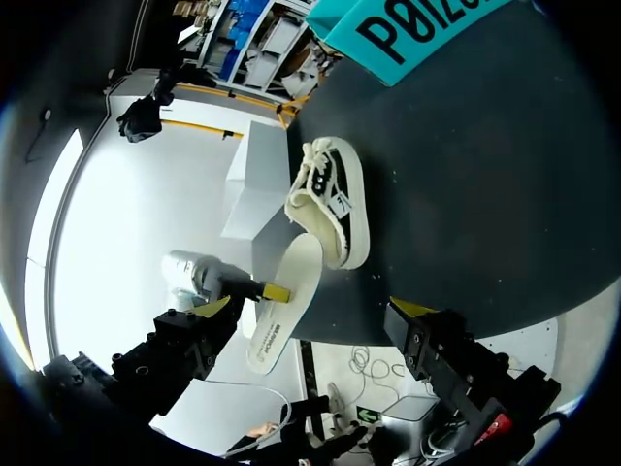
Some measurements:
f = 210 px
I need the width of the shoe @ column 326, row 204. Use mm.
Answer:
136
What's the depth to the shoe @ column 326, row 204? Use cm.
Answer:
29.7
